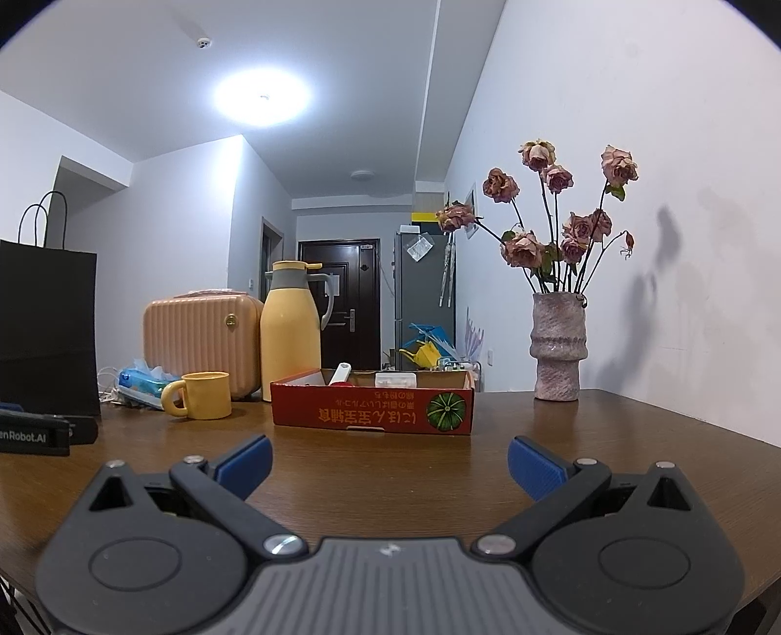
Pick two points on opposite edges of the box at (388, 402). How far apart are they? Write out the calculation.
Real size ≈ 33.0 cm
Edge pixels: (271, 401), (473, 403)
Apparent size = √((473 - 271)² + (403 - 401)²) = 202 px
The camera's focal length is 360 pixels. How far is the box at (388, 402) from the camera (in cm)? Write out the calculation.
Distance = focal length · real size / apparent size = 360 · 33.0 / 202 = 58.8 cm
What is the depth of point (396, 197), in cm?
483.9
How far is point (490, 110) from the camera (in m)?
1.794
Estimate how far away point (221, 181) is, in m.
2.839
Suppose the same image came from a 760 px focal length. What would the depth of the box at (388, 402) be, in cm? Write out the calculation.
Distance = focal length · real size / apparent size = 760 · 33.0 / 202 = 124.2 cm
